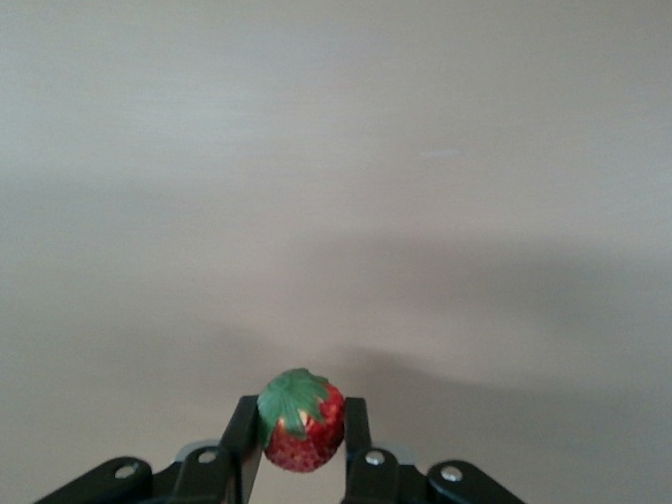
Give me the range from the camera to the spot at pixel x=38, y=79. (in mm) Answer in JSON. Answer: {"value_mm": 217}
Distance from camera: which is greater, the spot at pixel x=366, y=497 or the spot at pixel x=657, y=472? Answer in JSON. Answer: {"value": "spot at pixel x=657, y=472"}
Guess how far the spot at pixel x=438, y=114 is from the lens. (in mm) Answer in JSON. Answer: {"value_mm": 195}
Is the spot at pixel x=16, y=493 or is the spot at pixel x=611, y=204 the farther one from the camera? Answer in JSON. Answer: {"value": "spot at pixel x=16, y=493"}
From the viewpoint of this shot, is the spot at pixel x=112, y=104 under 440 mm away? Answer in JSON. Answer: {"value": true}
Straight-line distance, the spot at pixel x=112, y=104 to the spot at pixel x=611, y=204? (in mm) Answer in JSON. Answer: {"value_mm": 233}
